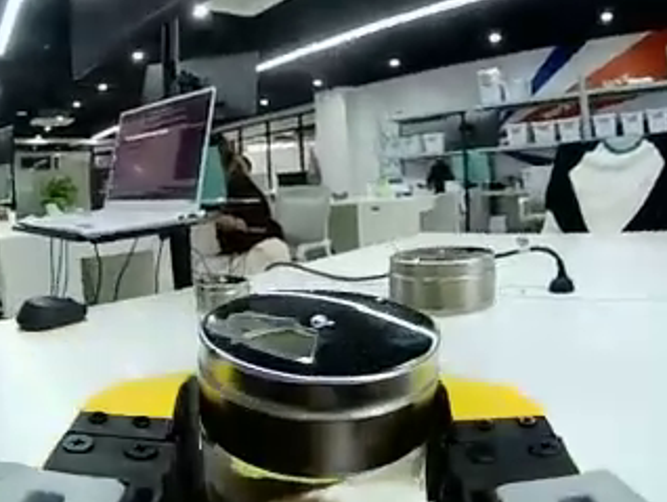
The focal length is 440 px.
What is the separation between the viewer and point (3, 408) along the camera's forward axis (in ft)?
0.859

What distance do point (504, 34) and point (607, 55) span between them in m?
1.384

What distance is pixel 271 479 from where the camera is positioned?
88mm

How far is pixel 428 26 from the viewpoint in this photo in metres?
4.785

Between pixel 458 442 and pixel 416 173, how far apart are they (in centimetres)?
596.8

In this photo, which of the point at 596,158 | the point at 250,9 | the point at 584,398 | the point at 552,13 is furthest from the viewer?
the point at 552,13

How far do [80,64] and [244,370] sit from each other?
114.1cm

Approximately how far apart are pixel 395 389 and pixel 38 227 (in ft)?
2.711

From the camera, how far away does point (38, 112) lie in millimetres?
5023

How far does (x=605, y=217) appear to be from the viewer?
1.060 meters

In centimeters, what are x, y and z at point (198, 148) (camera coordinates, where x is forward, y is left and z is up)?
(79.2, 25.5, 19.0)

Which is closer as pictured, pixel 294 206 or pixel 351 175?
pixel 294 206

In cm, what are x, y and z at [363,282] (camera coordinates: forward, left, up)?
(71.7, -4.9, -5.1)

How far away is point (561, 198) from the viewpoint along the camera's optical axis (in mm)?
1203

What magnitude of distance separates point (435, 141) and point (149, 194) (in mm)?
5159

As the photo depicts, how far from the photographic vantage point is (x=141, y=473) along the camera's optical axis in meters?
0.063

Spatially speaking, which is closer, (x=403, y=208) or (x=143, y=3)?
(x=143, y=3)

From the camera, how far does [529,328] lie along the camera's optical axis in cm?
43.4

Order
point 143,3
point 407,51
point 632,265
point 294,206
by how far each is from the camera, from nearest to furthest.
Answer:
point 632,265 → point 143,3 → point 294,206 → point 407,51

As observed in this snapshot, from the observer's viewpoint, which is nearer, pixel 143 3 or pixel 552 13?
pixel 143 3

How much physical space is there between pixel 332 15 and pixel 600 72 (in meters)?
3.271

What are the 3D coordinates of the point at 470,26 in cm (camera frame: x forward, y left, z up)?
(475.9, -173.7, 269.6)

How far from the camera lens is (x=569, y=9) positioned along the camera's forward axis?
410.4cm
